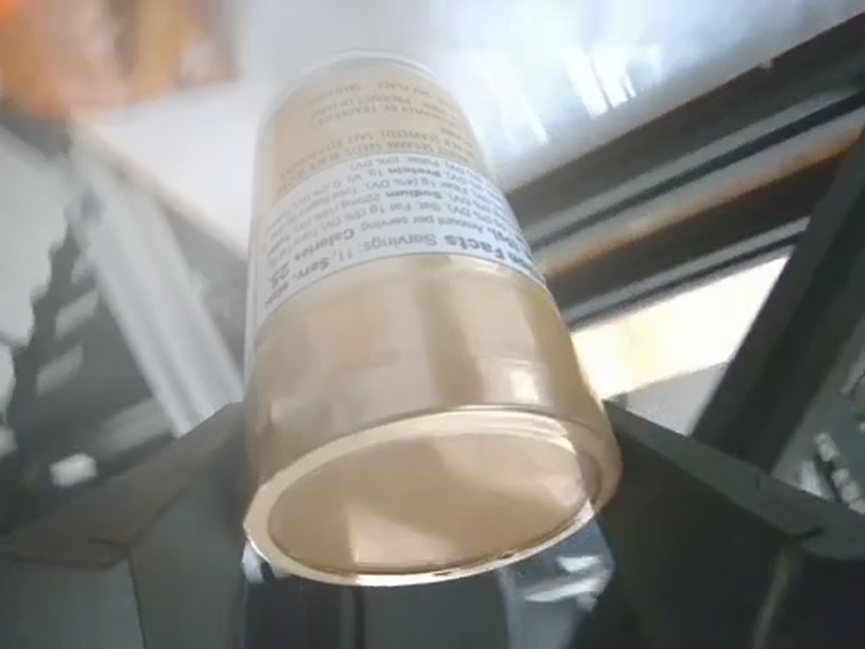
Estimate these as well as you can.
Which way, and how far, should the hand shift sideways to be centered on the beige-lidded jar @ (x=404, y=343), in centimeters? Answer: 0.4cm to the left
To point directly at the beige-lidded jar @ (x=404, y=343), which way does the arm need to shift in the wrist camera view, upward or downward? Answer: Up
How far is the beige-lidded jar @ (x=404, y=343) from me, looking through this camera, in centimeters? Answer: About 8.7cm
